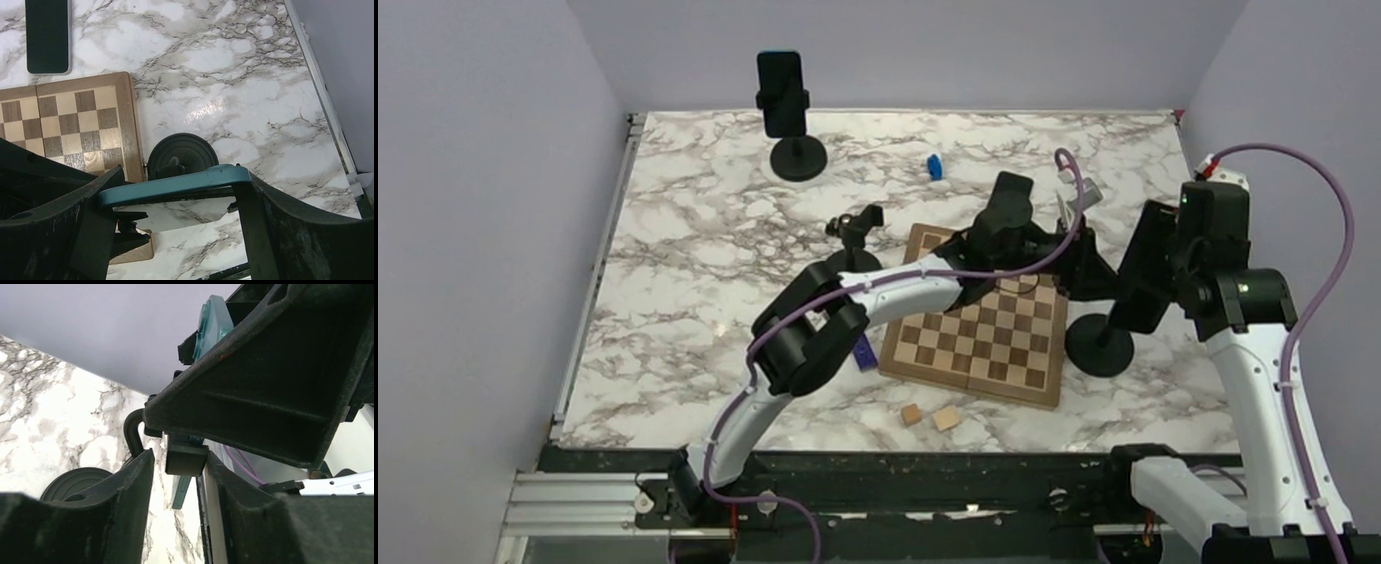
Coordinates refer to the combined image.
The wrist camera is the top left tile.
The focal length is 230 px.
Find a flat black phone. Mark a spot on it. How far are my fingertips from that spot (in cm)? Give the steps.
Where the fingertips would meet: pixel (179, 171), depth ≈ 14.9 cm
Flat black phone: pixel (47, 35), depth ≈ 36.4 cm
Ahead = object depth − fingertip depth = 36.4 − 14.9 = 21.5 cm
Right of the fingertips ≈ -22.0 cm
Down from the fingertips ≈ -19.0 cm
Total distance = √(ahead² + right² + down²) = √(21.5² + (-22.0)² + (-19.0)²) = 36.2 cm
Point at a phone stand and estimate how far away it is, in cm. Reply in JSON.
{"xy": [182, 153], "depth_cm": 35.7}
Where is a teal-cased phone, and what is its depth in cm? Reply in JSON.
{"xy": [176, 185], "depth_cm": 9.7}
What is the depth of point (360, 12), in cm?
29.0
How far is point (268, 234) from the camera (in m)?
0.082
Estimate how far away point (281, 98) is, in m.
0.364
